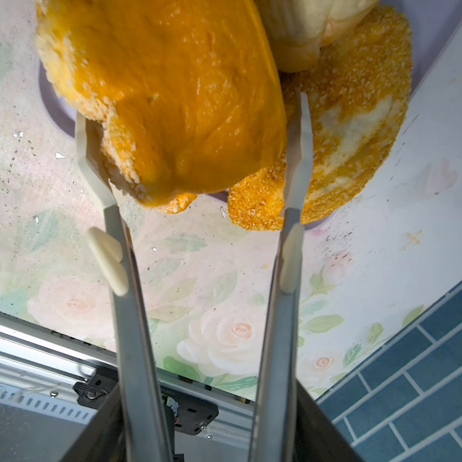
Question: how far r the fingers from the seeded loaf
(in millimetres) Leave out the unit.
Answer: 170

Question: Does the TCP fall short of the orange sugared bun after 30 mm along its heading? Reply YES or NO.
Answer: YES

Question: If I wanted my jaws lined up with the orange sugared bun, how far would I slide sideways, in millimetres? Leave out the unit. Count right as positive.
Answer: -8

